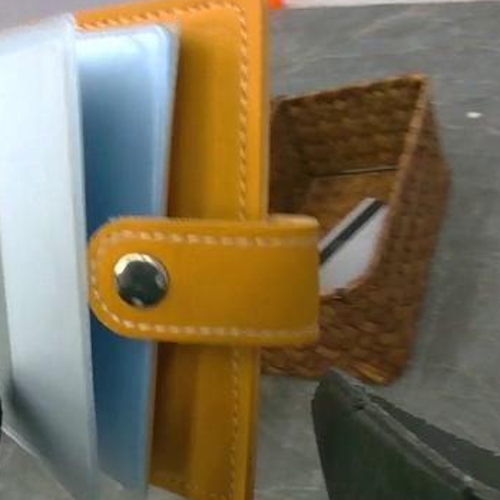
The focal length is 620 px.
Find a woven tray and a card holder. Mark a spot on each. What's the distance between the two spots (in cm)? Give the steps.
Woven tray: pixel (354, 132), depth ≈ 44.8 cm
Card holder: pixel (202, 275), depth ≈ 11.4 cm
Difference across the image ≈ 18.0 cm
Depth difference = 44.8 − 11.4 = 33.4 cm
Straight-line distance = √(difference across the image² + depth difference²) = √(18.0² + 33.4²) = 37.9 cm
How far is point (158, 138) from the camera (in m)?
0.118
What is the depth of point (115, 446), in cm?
13.5
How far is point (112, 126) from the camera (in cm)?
12.3
